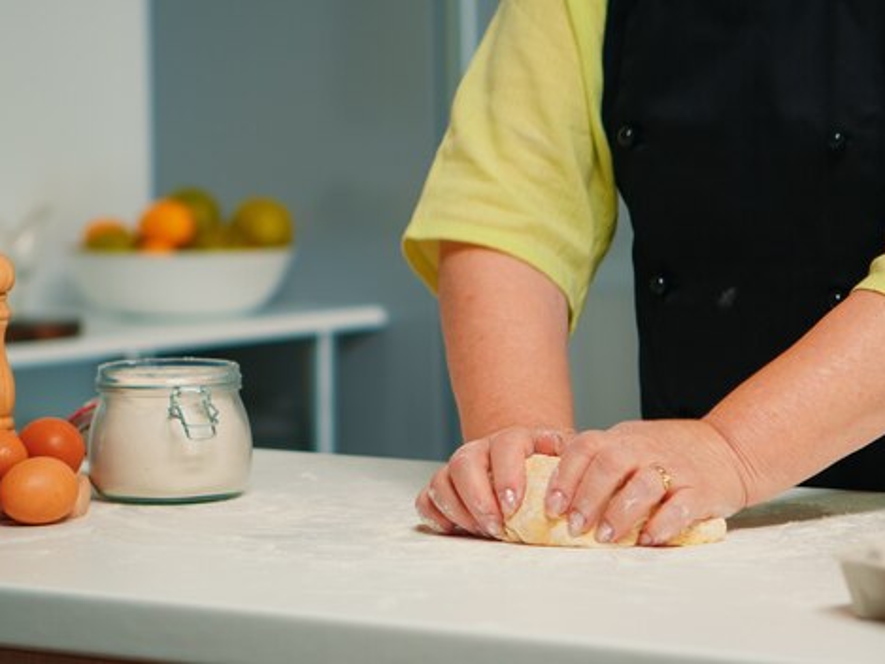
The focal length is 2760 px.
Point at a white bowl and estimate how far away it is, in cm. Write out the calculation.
Pixel: (180, 280)
Edges: (76, 282), (285, 274)
Size in the image = √((285 − 76)² + (282 − 274)²) = 209 px
Real size ≈ 29.3 cm
Depth = focal length × real size / size in the image = 2760 × 29.3 / 209 = 386.9 cm
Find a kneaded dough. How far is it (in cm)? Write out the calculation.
Pixel: (557, 529)
Edges: (517, 508), (719, 540)
Size in the image = √((719 − 517)² + (540 − 508)²) = 205 px
Real size ≈ 13.4 cm
Depth = focal length × real size / size in the image = 2760 × 13.4 / 205 = 180.4 cm
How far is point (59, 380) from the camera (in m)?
3.892
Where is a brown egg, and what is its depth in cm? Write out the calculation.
Pixel: (38, 491)
Edges: (0, 502), (76, 481)
Size in the image = √((76 − 0)² + (502 − 481)²) = 79 px
Real size ≈ 5.3 cm
Depth = focal length × real size / size in the image = 2760 × 5.3 / 79 = 185.2 cm
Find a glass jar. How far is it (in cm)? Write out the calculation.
Pixel: (168, 431)
Edges: (89, 432), (250, 431)
Size in the image = √((250 − 89)² + (432 − 431)²) = 161 px
Real size ≈ 11.3 cm
Depth = focal length × real size / size in the image = 2760 × 11.3 / 161 = 193.7 cm
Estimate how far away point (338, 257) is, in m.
4.176
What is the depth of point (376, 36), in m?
4.074
